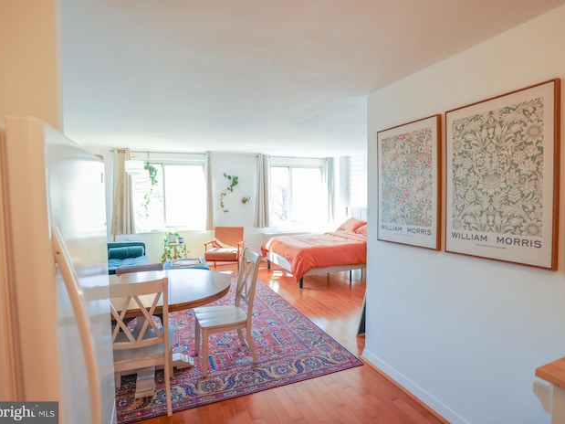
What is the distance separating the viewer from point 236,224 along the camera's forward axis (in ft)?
21.7

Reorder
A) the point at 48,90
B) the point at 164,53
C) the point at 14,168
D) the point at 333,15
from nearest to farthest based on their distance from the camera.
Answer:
the point at 14,168, the point at 48,90, the point at 333,15, the point at 164,53

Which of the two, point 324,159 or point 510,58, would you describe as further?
point 324,159

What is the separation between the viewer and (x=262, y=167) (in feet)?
21.6

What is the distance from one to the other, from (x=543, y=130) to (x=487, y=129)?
0.27m

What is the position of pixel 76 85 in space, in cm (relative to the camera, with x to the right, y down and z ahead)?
(-159, -98, 230)

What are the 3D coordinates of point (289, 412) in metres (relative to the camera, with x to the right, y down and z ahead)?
(0.05, 1.36, 2.02)

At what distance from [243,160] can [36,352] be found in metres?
6.18

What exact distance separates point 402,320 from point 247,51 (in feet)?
7.16

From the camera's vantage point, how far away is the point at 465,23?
4.87 feet

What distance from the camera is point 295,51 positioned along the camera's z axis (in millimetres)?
1778

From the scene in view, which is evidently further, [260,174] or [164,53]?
[260,174]

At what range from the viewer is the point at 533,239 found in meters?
1.48

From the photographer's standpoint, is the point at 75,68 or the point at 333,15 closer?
the point at 333,15

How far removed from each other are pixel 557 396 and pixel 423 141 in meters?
1.57

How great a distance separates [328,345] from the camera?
291 cm

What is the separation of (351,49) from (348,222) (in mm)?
4996

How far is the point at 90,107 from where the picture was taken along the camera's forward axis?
288 cm

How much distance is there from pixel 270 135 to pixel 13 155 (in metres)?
4.00

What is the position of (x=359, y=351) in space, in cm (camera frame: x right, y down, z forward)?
(73, 132, 282)

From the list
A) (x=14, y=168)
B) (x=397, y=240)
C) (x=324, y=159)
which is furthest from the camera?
(x=324, y=159)

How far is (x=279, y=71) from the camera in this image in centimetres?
208

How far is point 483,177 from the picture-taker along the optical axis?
5.57ft
